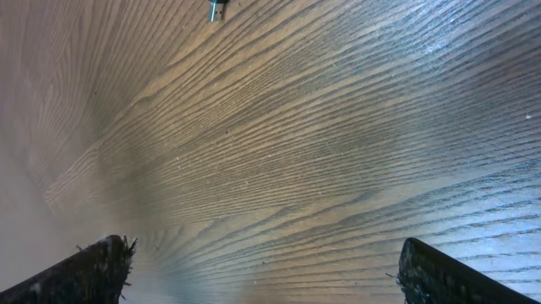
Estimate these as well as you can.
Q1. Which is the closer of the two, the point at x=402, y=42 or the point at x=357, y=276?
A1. the point at x=402, y=42

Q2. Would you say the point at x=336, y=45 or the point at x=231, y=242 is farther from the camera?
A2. the point at x=231, y=242

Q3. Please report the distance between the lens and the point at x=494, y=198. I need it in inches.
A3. 6 inches

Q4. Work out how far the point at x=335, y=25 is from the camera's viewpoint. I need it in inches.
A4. 6 inches

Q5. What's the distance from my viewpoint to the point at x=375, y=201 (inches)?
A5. 7 inches

